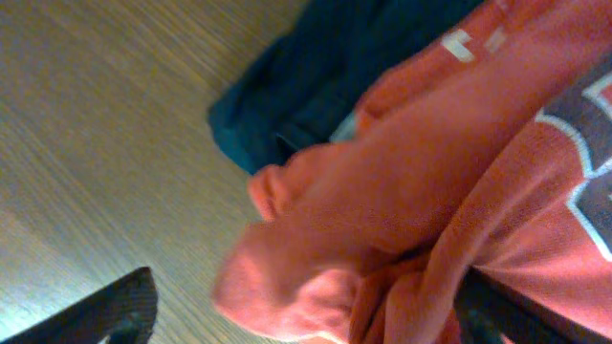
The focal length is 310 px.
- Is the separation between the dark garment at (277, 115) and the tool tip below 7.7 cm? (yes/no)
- No.
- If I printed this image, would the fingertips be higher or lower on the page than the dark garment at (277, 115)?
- Lower.
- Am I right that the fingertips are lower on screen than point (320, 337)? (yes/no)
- No.
